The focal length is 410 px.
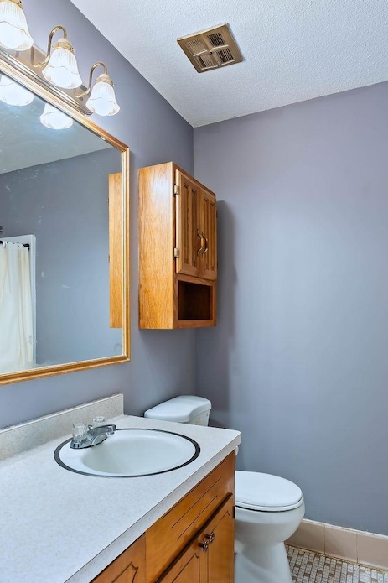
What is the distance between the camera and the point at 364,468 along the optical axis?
2.03m

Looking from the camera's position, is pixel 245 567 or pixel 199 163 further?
pixel 199 163

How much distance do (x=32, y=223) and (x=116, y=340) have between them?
2.00 ft

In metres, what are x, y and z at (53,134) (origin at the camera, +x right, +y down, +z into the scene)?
(-0.49, -0.53, 1.44)

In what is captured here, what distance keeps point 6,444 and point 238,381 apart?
1448 mm

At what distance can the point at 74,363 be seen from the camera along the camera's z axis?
145 cm

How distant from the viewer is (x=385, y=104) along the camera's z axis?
6.94ft

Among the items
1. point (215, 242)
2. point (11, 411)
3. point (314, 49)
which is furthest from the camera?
point (215, 242)

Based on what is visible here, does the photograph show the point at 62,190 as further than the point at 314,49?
No

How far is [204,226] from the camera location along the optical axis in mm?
2150

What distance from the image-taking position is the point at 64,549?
0.67 m

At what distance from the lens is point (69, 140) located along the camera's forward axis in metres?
1.51

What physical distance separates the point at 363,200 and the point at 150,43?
1.22 meters

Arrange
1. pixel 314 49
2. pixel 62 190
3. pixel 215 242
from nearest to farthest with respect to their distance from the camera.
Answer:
pixel 62 190
pixel 314 49
pixel 215 242

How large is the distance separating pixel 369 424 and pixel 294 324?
2.04 feet

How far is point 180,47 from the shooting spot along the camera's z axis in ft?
5.92

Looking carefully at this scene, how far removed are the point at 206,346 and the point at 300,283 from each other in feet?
2.15

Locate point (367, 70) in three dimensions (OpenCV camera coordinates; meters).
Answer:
(0.79, -1.01, 2.03)

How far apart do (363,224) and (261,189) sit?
22.5 inches

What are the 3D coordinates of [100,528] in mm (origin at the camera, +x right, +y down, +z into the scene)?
(-181, 462, 744)

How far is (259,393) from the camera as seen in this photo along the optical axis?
89.1 inches

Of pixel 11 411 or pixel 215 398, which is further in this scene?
pixel 215 398

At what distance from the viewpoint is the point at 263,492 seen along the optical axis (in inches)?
69.1
